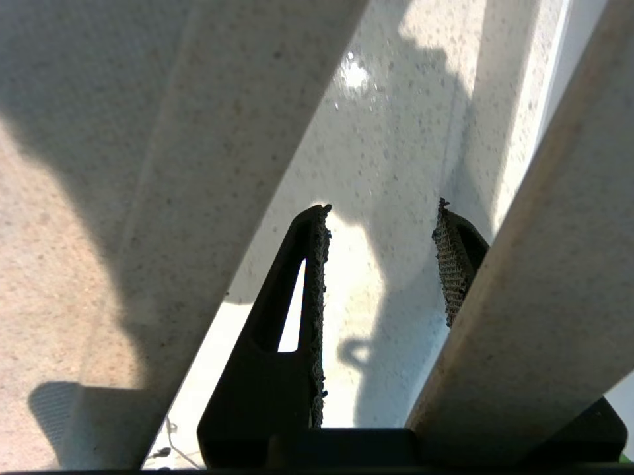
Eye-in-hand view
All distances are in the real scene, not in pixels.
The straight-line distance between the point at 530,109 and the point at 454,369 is 22.4 centimeters.
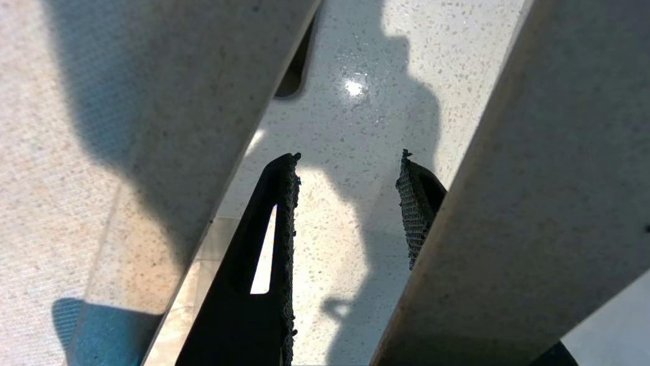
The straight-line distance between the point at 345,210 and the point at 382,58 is 12.9 centimeters.
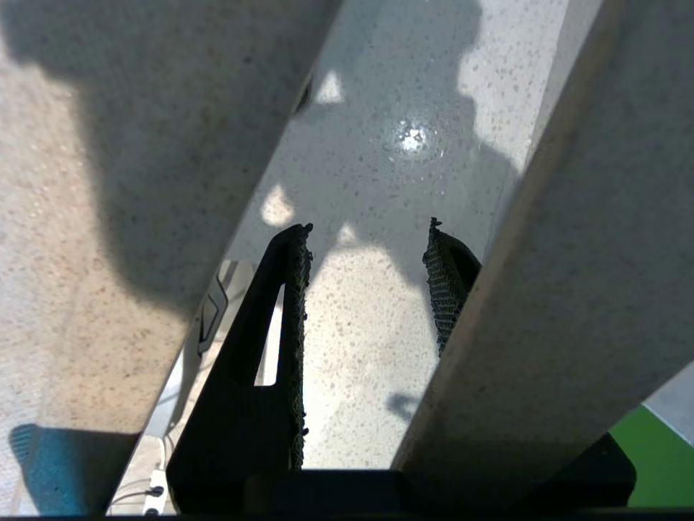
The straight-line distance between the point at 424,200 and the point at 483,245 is 5.9 centimeters.
